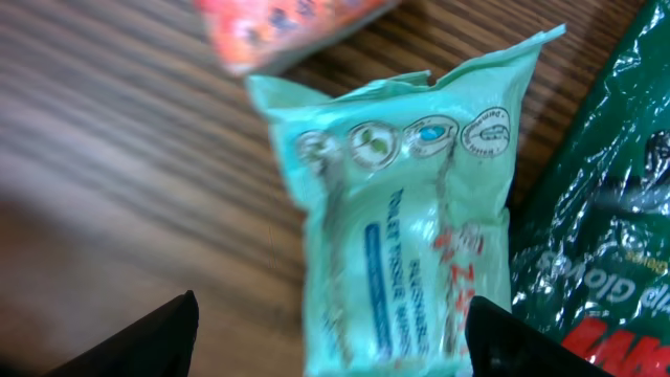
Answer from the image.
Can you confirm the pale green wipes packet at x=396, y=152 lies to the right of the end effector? Yes
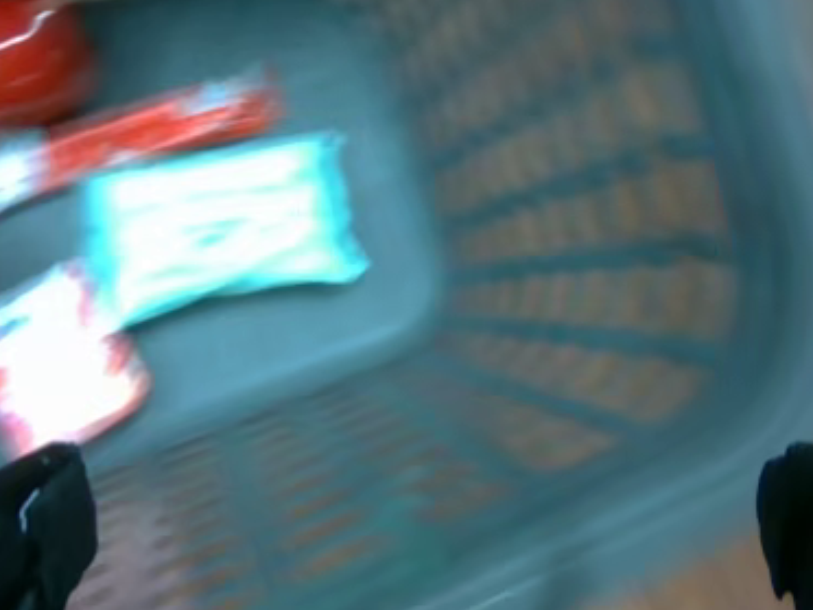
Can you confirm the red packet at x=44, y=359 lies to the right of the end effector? No
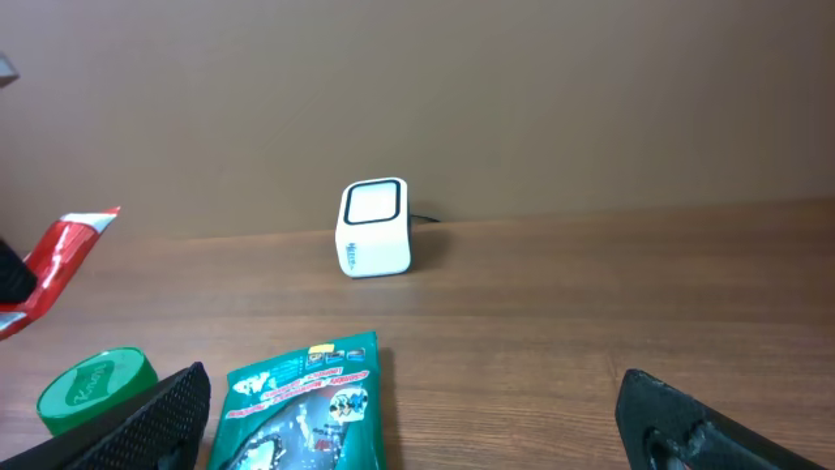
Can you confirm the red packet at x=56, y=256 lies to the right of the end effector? No
